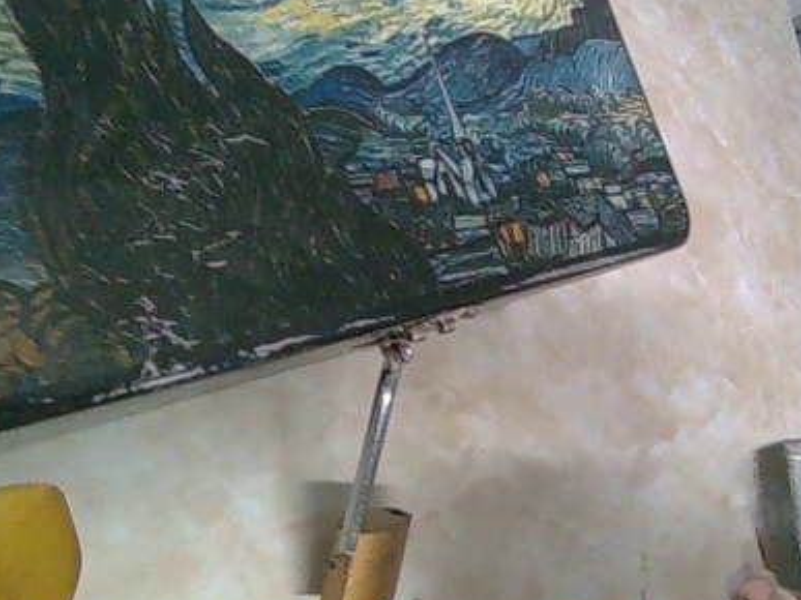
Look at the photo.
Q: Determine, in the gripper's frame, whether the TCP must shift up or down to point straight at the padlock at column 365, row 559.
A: down
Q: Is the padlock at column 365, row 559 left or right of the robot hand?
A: left
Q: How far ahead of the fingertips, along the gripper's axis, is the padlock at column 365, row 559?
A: approximately 9.0cm
